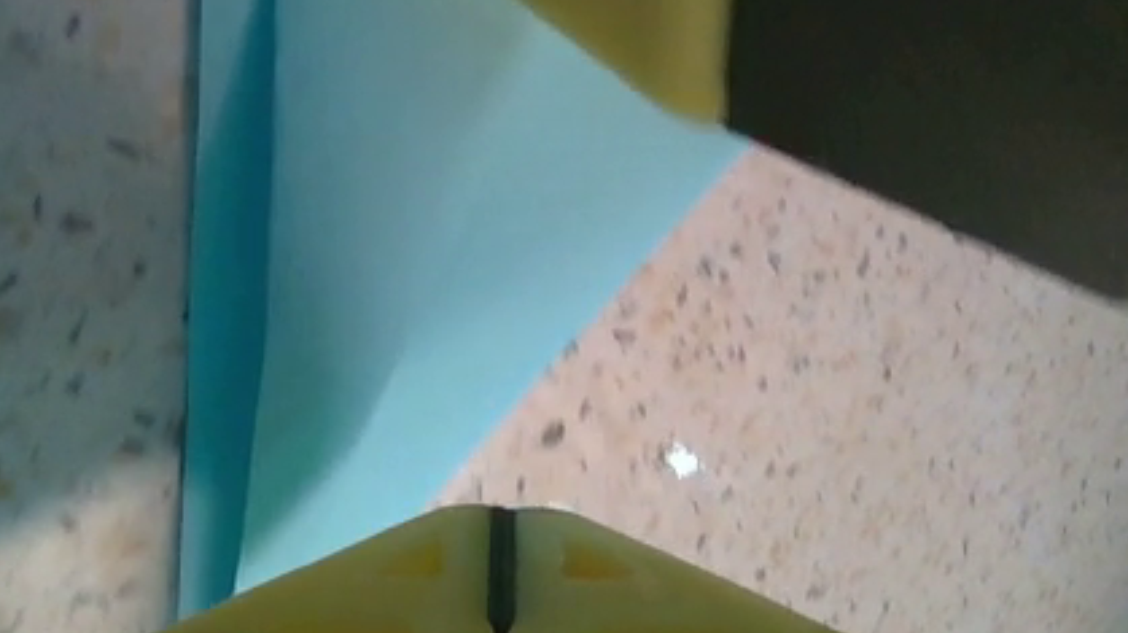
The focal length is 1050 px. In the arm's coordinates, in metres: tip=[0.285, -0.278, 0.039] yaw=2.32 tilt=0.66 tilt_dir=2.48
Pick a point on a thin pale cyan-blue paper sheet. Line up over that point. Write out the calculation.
Thin pale cyan-blue paper sheet: at (432, 189)
Going straight down, the gripper lands at: (349, 418)
Offset right in the image ~ 0.010 m
Offset up in the image ~ 0.024 m
Image right, in the arm's axes = (cos(yaw), sin(yaw)) = (cos(2.32), sin(2.32)) = (-0.681, 0.732)
Image up, in the arm's axes = (-sin(yaw), cos(yaw)) = (-0.732, -0.681)
Move = offset right * image right + offset up * image up = 0.010 * (-0.681, 0.732) + 0.024 * (-0.732, -0.681) = (-0.024, -0.009) m
Target = tip + move = (0.285, -0.278) + (-0.024, -0.009) = (0.261, -0.287) m
Distance to move = sqrt((-0.024)**2 + (-0.009)**2) = 0.026 m
Lined up to begin with (within 0.02 m)? 0.026 >= 0.02, so no
